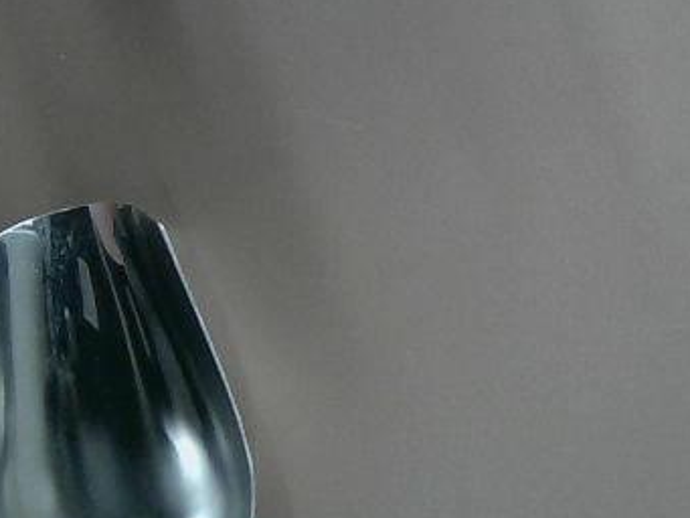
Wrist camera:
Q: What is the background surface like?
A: Plain, grey-brown and mostly smooth
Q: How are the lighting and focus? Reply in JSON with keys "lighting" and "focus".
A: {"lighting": "dim, with soft shadows", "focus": "slightly soft"}
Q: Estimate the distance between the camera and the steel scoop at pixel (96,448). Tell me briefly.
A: Its depth is about 32.2 cm.
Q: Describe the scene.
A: A shiny, curved metal object, shaped like a scoop, enters from the lower left and is cut off by the frame. The rest of the view is a plain grey-brown surface with soft shadows and nothing else on it.
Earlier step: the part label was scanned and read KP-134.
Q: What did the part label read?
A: The part label read KP-134.
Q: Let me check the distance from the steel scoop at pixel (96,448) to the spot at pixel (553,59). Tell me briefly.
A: approx 20.8 cm
